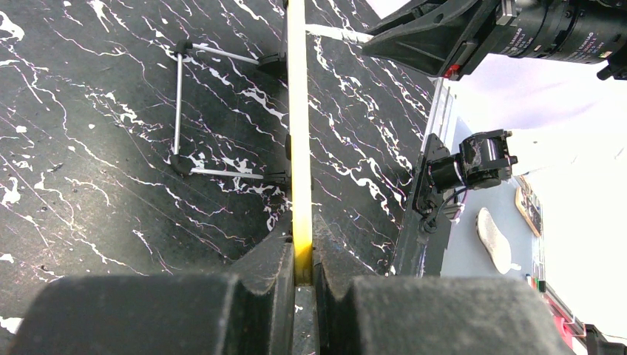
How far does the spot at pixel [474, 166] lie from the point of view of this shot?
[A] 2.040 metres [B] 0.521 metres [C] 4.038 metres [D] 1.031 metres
[B]
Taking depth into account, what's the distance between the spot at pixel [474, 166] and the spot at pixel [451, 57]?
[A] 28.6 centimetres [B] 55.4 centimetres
[A]
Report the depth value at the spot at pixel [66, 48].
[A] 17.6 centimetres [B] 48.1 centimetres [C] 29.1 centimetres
[C]
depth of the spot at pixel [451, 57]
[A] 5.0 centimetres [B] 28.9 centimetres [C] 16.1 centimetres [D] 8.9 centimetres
[B]
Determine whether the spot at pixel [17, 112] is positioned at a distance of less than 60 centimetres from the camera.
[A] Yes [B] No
[A]
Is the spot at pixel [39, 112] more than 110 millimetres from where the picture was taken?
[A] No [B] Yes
[B]
